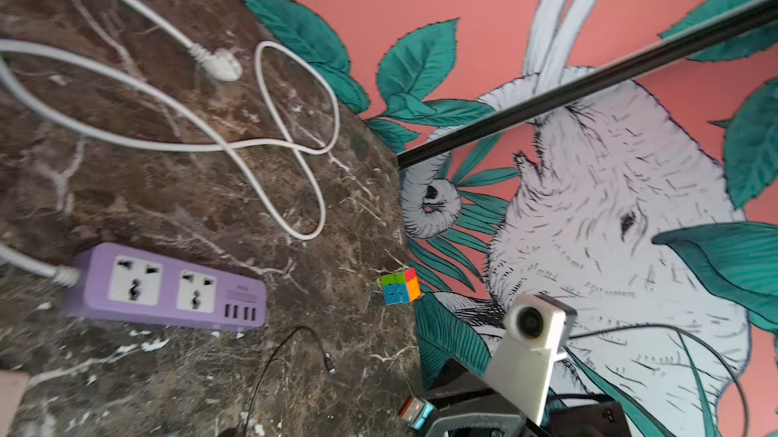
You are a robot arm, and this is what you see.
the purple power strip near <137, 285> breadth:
5 cm
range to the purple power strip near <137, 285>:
27 cm
